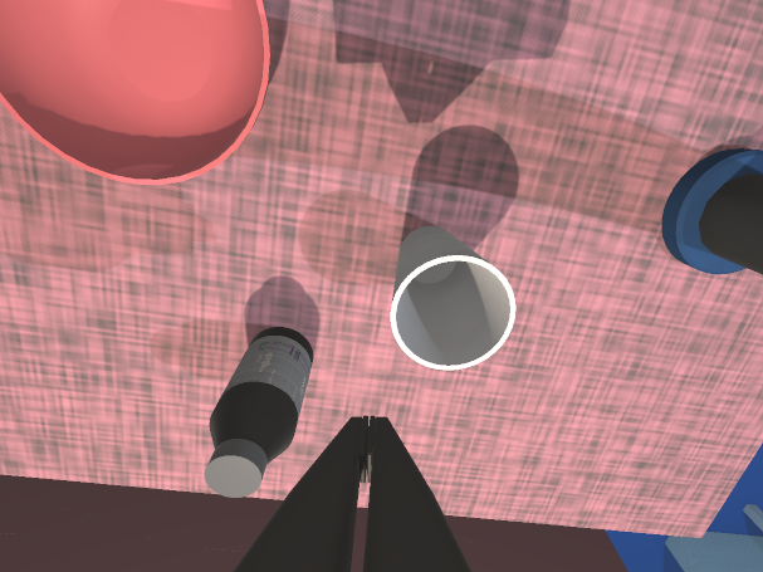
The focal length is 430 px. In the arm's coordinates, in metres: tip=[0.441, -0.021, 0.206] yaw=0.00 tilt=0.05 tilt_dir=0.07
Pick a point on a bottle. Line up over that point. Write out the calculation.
Bottle: at (258, 410)
Going straight down, the gripper lands at: (372, 263)
Gap right in the picture ≈ -0.067 m
Gap up in the picture ≈ -0.057 m
Picture right, in the arm's axes = (cos(yaw), sin(yaw)) = (cos(0.00), sin(0.00)) = (1.000, 0.000)
Picture up, in the arm's axes = (-sin(yaw), cos(yaw)) = (0.000, 1.000)
Move = gap right × picture right + gap up × picture up = -0.067 × (1.000, 0.000) + (-0.057) × (0.000, 1.000) = (-0.067, -0.057) m
Target = tip + move = (0.441, -0.021) + (-0.067, -0.057) = (0.374, -0.078) m
Distance to move = √((-0.067)² + (-0.057)²) = 0.088 m
Lined up to begin with (within 0.02 m)? 0.088 ≥ 0.02, so no
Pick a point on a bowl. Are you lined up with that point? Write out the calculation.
Bowl: at (136, 81)
Going straight down, the gripper lands at: (372, 263)
Gap right in the picture ≈ -0.143 m
Gap up in the picture ≈ 0.122 m
Picture right, in the arm's axes = (cos(yaw), sin(yaw)) = (cos(0.00), sin(0.00)) = (1.000, 0.000)
Picture up, in the arm's axes = (-sin(yaw), cos(yaw)) = (0.000, 1.000)
Move = gap right × picture right + gap up × picture up = -0.143 × (1.000, 0.000) + 0.122 × (0.000, 1.000) = (-0.143, 0.122) m
Target = tip + move = (0.441, -0.021) + (-0.143, 0.122) = (0.298, 0.101) m
Distance to move = √((-0.143)² + 0.122²) = 0.188 m
Lined up (within 0.02 m)? 0.188 ≥ 0.02, so no
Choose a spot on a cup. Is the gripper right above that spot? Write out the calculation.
Cup: at (449, 302)
Going straight down, the gripper lands at: (372, 263)
Gap right in the picture ≈ 0.054 m
Gap up in the picture ≈ -0.016 m
Picture right, in the arm's axes = (cos(yaw), sin(yaw)) = (cos(0.00), sin(0.00)) = (1.000, 0.000)
Picture up, in the arm's axes = (-sin(yaw), cos(yaw)) = (0.000, 1.000)
Move = gap right × picture right + gap up × picture up = 0.054 × (1.000, 0.000) + (-0.016) × (0.000, 1.000) = (0.054, -0.016) m
Target = tip + move = (0.441, -0.021) + (0.054, -0.016) = (0.495, -0.037) m
Distance to move = √(0.054² + (-0.016)²) = 0.056 m
Lined up (within 0.02 m)? 0.056 ≥ 0.02, so no
